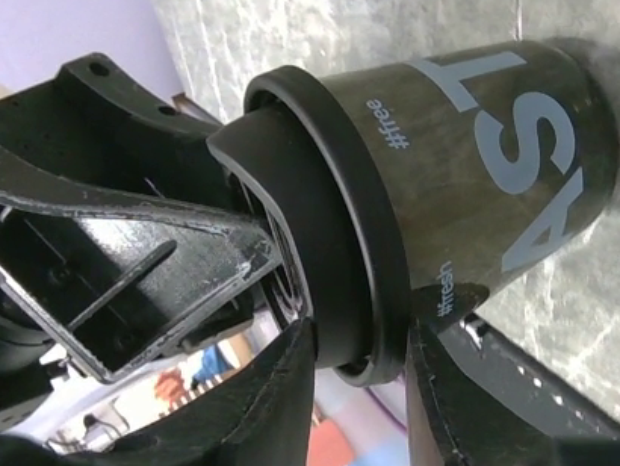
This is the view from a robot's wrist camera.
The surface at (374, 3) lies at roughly 26.6 centimetres from the camera.
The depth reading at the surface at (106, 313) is 20.8 centimetres.
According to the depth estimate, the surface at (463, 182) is 14.5 centimetres from the camera.
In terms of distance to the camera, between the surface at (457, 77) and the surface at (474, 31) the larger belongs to the surface at (474, 31).
